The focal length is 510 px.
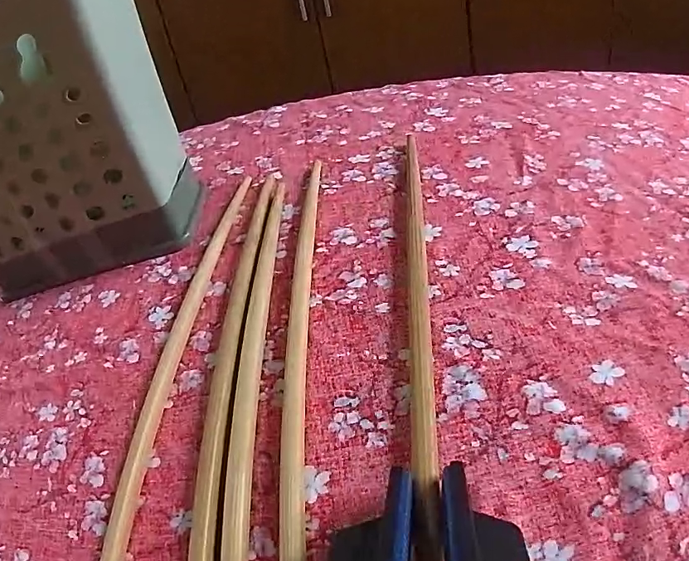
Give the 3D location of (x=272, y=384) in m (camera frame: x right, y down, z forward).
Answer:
(-0.023, 0.032, 0.160)

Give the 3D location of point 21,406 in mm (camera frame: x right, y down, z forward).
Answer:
(-138, 46, 180)

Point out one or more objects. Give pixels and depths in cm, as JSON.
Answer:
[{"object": "single chopstick", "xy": [420, 314], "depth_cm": 16.4}]

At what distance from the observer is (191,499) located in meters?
0.134

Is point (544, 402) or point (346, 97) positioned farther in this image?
point (346, 97)

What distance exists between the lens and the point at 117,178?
0.206 metres

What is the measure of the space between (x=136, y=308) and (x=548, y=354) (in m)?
0.163

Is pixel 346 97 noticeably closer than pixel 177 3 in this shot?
Yes

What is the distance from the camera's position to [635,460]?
0.111 metres

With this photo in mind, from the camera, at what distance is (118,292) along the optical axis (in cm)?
21.9

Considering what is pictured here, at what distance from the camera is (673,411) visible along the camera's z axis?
0.394 ft

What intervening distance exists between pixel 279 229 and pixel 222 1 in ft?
3.794

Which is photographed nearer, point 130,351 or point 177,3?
point 130,351

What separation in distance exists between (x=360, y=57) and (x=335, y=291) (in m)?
1.212

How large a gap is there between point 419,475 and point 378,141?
0.623ft

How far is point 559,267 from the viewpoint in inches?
6.81

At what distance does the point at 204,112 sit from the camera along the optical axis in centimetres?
130.8

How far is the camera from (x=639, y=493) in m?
0.105
